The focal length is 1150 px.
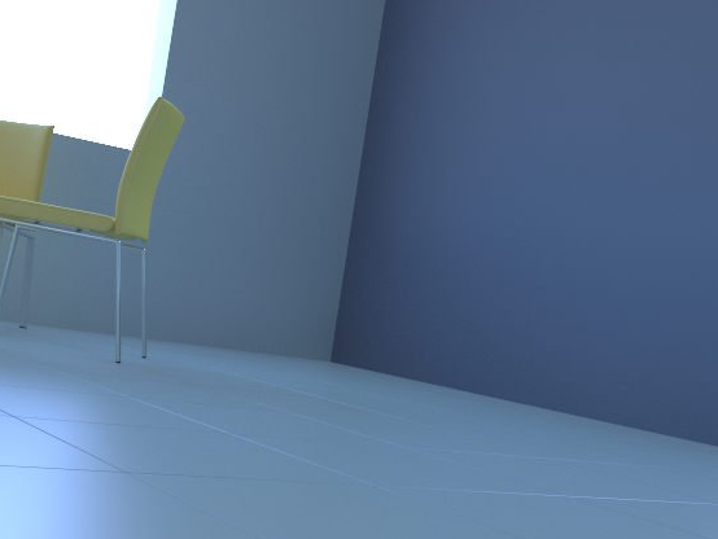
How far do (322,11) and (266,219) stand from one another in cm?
92

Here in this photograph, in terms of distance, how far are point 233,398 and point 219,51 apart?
8.00 ft

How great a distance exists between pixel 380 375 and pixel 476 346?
0.45 m

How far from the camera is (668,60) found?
370 cm

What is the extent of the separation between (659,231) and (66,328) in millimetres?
2152

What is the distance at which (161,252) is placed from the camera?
176 inches

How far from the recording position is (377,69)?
5.00 metres

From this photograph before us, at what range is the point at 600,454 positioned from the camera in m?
2.49

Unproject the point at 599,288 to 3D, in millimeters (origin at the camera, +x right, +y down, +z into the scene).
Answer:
(783, 61, 3792)

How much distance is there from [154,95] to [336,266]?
108cm

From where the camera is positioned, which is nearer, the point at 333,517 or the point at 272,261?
the point at 333,517

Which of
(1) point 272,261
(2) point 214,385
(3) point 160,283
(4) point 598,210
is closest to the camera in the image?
(2) point 214,385

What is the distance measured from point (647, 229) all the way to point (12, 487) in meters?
2.88

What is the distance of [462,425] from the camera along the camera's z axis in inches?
105

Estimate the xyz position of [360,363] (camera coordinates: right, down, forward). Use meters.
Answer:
(0.01, 0.39, 4.79)

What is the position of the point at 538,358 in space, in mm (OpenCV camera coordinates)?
(613, 304, 3968)

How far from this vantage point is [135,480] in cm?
124

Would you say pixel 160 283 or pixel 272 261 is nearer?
pixel 160 283

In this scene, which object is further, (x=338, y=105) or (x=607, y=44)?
(x=338, y=105)

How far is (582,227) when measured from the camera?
12.8ft

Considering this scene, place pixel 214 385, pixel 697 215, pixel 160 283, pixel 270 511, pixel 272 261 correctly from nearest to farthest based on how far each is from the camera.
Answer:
pixel 270 511
pixel 214 385
pixel 697 215
pixel 160 283
pixel 272 261

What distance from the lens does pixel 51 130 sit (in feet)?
12.7

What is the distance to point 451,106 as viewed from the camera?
455 cm
